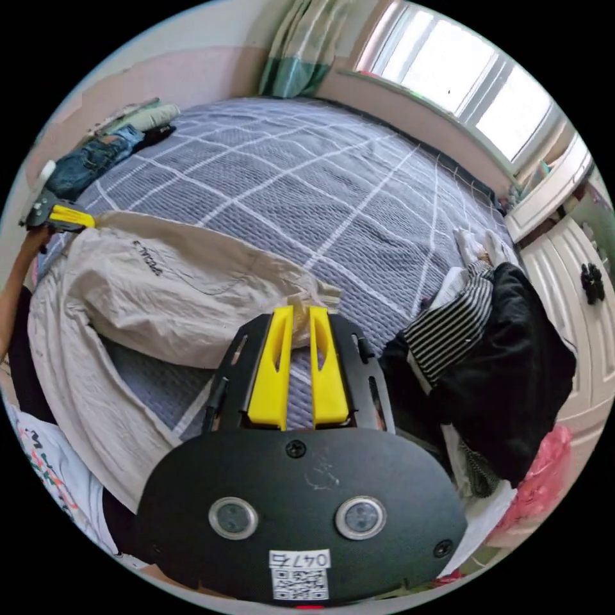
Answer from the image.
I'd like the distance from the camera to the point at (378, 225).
32.9 cm

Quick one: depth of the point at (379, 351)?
22.6 cm

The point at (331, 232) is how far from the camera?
29.4 cm

